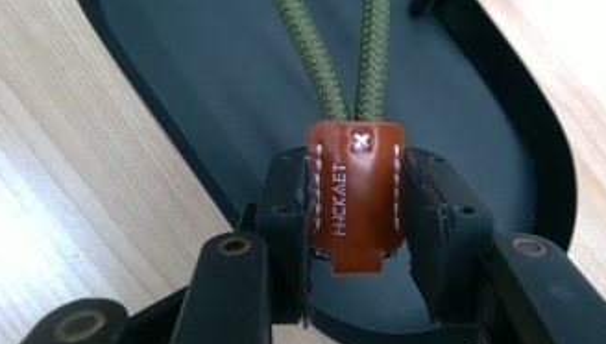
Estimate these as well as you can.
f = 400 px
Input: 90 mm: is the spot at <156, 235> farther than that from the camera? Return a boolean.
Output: true
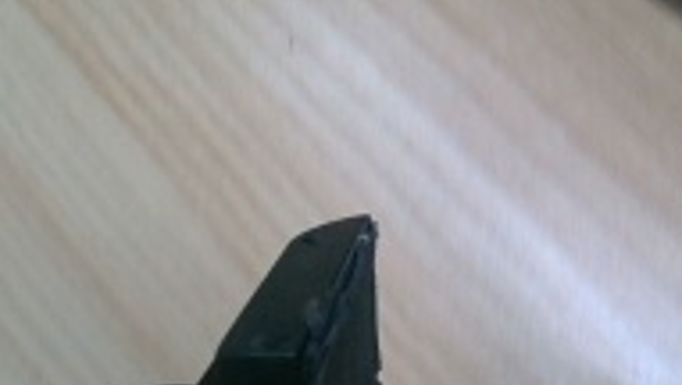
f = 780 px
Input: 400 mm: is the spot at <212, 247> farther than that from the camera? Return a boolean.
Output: false
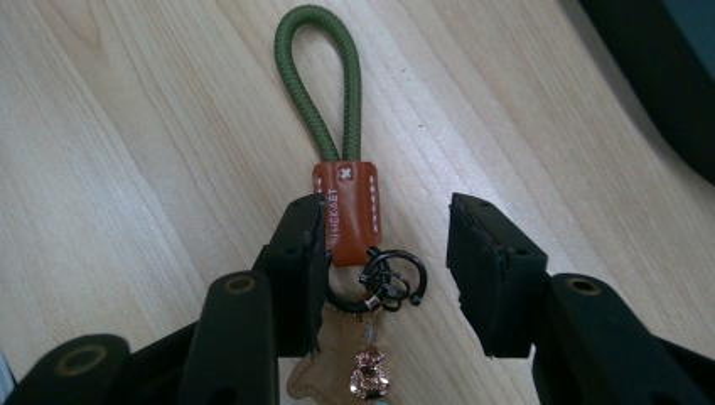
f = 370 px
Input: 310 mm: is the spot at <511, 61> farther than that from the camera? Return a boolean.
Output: false
